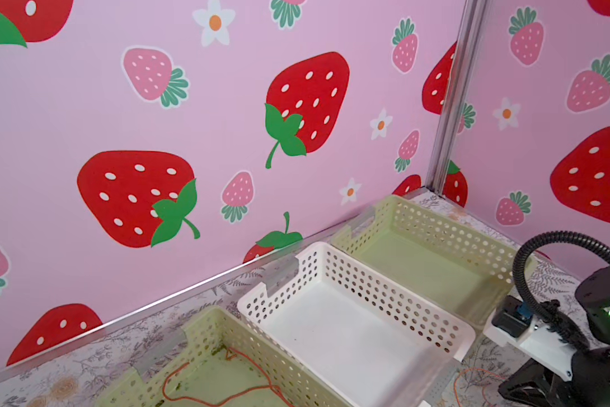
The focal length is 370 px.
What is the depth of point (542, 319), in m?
0.42
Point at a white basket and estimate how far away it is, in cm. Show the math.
Position in the image: (379, 342)
Edges: (289, 266), (442, 391)
Span in the image = sqrt((442 - 289)**2 + (391 - 266)**2) = 198 px
True span ~ 30.4 cm
Distance = focal length * true span / span in the image = 370 * 30.4 / 198 = 56.8 cm
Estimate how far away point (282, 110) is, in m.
0.67
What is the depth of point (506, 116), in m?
0.79
